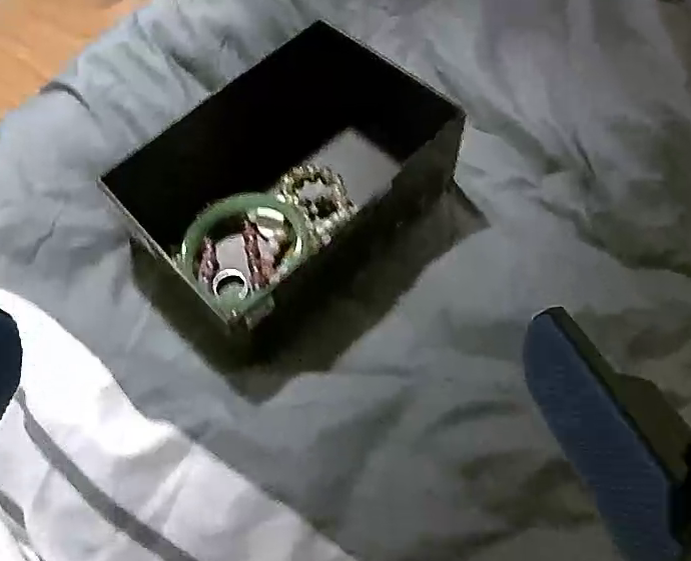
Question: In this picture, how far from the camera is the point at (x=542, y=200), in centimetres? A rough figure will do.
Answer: 37cm.

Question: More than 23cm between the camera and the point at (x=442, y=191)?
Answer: Yes.

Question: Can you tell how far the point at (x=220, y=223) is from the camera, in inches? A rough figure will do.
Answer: 15in.

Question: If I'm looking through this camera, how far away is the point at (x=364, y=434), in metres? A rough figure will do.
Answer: 0.28m.

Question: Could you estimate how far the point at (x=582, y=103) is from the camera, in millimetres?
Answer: 387mm.

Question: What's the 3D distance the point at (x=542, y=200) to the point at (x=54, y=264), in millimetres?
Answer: 294mm.

